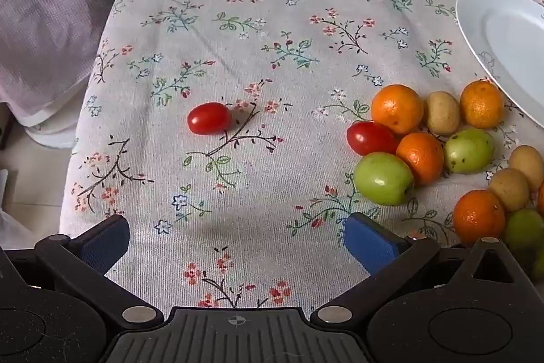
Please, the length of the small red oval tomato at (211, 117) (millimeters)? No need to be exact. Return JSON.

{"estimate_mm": 27}

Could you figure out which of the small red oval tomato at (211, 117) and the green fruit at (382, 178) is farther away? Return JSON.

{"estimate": "small red oval tomato"}

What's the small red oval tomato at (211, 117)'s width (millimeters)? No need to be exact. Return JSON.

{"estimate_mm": 19}

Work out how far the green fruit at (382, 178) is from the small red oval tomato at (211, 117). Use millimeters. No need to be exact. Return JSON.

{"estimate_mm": 105}

